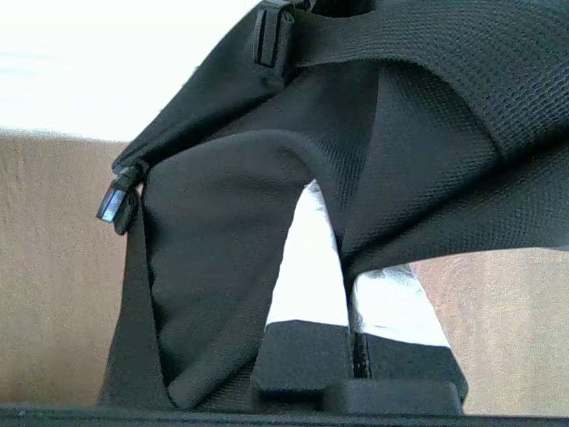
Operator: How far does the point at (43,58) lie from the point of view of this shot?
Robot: about 54.9 cm
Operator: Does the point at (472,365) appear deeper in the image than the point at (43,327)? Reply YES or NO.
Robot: YES
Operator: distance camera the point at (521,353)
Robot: about 76.6 cm
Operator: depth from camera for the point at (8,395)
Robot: about 56.7 cm
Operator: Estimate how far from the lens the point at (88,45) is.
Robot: about 56.1 cm
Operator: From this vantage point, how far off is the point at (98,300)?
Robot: about 60.4 cm
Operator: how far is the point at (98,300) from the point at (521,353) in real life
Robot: about 81.3 cm
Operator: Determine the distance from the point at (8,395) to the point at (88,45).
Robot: about 51.7 cm
